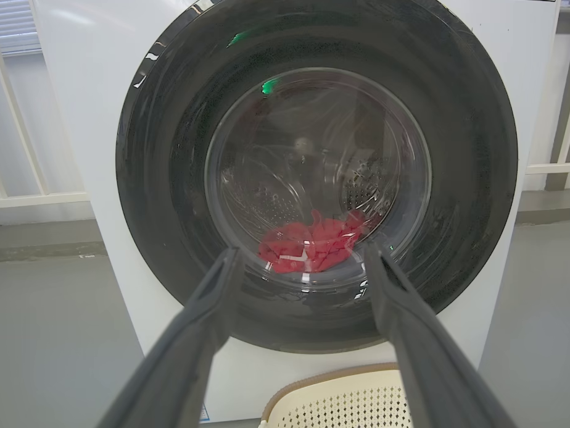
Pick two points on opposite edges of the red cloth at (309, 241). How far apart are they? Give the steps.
Actual size ~ 14.0 cm
Endpoints: (261, 241), (356, 241)
Apparent size = 356 - 261 = 95 px
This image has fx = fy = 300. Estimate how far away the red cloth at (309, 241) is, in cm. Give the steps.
Distance = focal length * actual size / apparent size = 300 * 14.0 / 95 = 44.2 cm
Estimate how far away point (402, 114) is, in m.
0.350
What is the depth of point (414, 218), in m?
0.409
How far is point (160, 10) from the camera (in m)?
0.291
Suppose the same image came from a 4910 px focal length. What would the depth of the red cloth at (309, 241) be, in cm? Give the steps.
Distance = focal length * actual size / apparent size = 4910 * 14.0 / 95 = 723.6 cm
